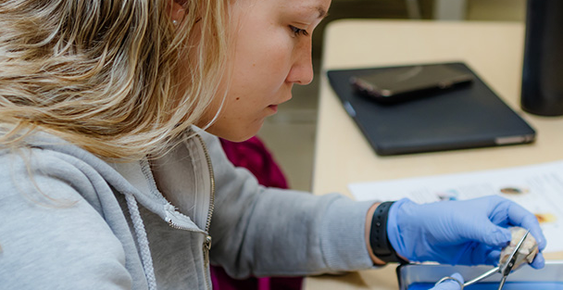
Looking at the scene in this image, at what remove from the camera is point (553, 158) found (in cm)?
113

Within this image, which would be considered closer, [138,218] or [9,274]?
[9,274]

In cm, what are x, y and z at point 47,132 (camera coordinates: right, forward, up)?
(-19, 63, 1)

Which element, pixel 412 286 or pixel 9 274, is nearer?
pixel 9 274

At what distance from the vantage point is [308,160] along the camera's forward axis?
2.62 metres

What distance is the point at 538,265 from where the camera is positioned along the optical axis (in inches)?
32.0

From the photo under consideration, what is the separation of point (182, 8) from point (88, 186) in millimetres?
180

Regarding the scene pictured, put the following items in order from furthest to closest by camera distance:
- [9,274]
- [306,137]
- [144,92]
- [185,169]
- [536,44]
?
[306,137], [536,44], [185,169], [144,92], [9,274]

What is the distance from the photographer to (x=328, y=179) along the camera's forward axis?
1.09 meters

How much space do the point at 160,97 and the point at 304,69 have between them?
6.4 inches

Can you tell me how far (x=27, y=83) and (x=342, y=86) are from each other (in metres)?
0.77

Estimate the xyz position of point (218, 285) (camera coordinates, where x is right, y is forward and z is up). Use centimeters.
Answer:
(-9, 109, -20)

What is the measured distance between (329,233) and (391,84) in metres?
0.46

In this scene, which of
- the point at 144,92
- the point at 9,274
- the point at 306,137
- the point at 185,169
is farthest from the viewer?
the point at 306,137

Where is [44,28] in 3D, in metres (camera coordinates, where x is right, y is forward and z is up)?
(-0.22, 0.72, 0.11)

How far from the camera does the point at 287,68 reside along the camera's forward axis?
74 cm

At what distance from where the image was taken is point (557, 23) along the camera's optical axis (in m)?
1.19

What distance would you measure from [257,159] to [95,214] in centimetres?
65

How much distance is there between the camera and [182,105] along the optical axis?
0.70 m

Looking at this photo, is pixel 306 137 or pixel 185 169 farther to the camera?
pixel 306 137

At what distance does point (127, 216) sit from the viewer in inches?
28.3

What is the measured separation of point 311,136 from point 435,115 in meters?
1.55

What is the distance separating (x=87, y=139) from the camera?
64 cm
